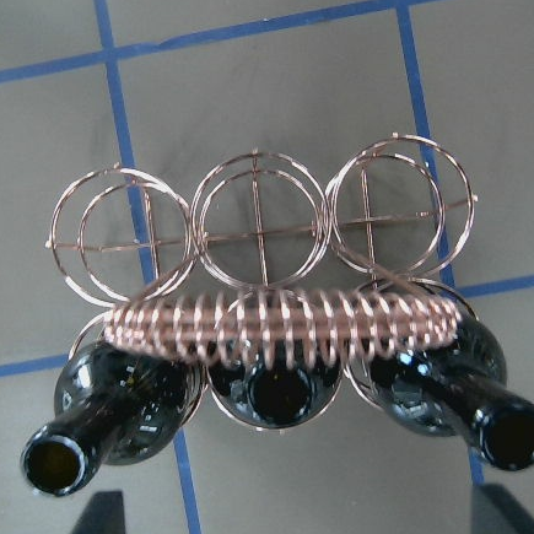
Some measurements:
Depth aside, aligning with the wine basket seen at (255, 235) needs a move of 1 centimeter left and 7 centimeters up.
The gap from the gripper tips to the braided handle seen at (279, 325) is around 5 centimeters.
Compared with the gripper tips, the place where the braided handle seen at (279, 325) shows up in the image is higher.
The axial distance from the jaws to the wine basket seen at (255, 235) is 31 centimeters.
